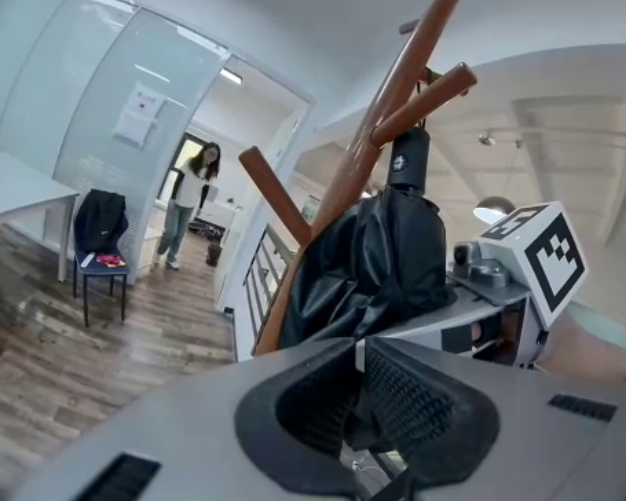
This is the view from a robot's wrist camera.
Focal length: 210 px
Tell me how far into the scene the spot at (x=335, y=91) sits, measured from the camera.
About 1.92 metres.
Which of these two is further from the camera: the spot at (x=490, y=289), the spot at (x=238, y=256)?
I'd go with the spot at (x=238, y=256).
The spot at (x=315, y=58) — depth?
1.71 metres, roughly.
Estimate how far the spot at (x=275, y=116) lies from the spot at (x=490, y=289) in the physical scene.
Straight line: 4.27 metres.
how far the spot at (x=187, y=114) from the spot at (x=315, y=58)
Roughly 1.39 metres in a straight line.
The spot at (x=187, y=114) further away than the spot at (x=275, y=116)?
No
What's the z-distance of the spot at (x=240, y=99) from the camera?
The camera is 3.28 metres from the spot at (x=240, y=99).
